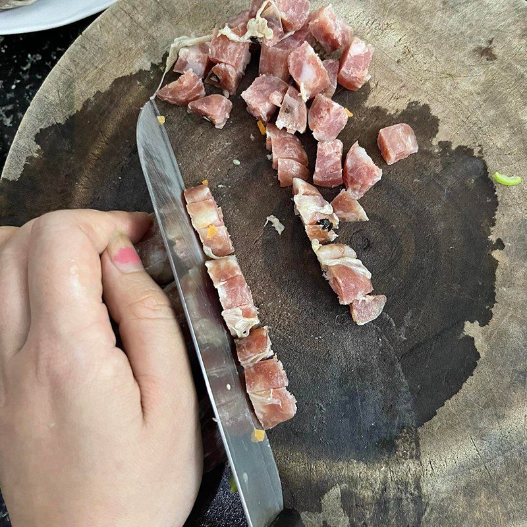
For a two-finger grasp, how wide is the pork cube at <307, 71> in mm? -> 16
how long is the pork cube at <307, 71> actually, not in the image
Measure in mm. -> 24
